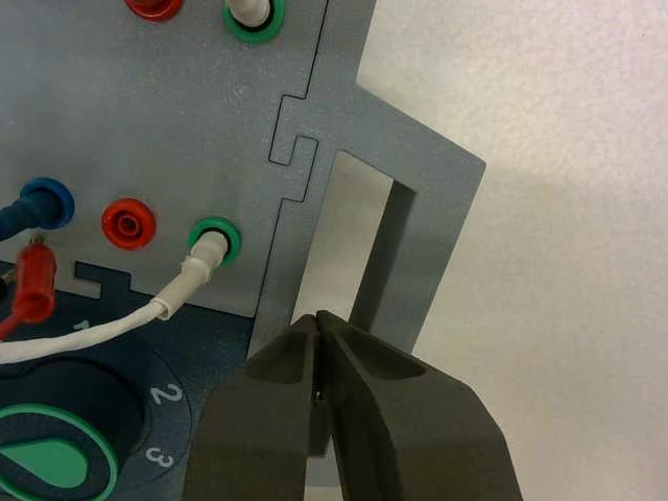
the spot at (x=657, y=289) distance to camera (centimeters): 22.8
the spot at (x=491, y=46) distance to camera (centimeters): 18.2
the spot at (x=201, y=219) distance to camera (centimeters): 11.5
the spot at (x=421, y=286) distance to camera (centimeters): 12.5
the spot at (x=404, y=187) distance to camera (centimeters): 12.1
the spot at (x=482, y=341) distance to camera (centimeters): 23.7
